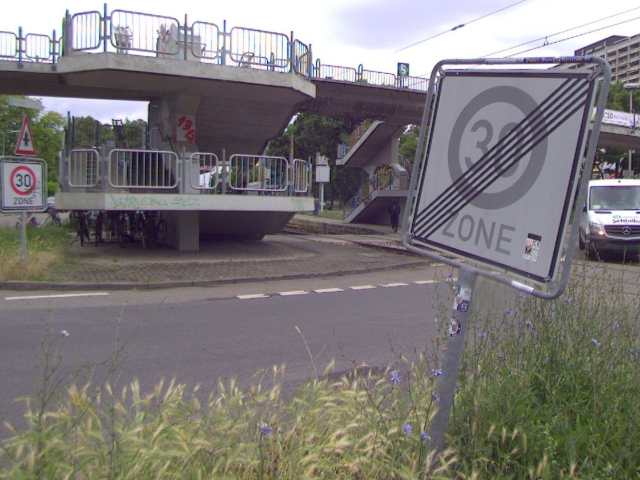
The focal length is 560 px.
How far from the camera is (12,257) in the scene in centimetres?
1007

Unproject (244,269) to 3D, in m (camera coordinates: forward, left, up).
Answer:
(11.13, 1.47, -0.55)

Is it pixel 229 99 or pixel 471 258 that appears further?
pixel 229 99

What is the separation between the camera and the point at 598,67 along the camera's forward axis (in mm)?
2156

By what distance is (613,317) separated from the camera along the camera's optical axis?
7.20m

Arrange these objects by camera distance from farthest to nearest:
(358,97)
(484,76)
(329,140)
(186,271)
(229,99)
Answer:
(329,140)
(358,97)
(229,99)
(186,271)
(484,76)

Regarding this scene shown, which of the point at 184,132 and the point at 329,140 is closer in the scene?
the point at 184,132

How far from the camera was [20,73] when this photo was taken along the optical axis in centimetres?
1964

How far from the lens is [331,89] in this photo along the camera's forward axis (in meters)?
23.2

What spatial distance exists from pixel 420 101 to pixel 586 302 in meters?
18.3

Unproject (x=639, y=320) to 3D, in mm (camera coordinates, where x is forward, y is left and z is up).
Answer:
(7028, -4043, -978)

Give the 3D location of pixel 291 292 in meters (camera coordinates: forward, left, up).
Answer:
(9.15, 0.46, -0.80)

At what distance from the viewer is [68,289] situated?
30.1 ft

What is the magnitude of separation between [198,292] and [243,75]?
19.5ft

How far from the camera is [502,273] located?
11645 mm

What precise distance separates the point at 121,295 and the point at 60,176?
519 cm

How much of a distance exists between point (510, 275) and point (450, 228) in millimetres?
9421

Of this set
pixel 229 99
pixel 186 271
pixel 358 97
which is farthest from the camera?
pixel 358 97

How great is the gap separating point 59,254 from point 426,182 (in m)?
11.3

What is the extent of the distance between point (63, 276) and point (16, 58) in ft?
40.3

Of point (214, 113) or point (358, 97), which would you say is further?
point (358, 97)

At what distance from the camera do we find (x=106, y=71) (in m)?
12.4

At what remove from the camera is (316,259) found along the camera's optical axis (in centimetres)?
1279
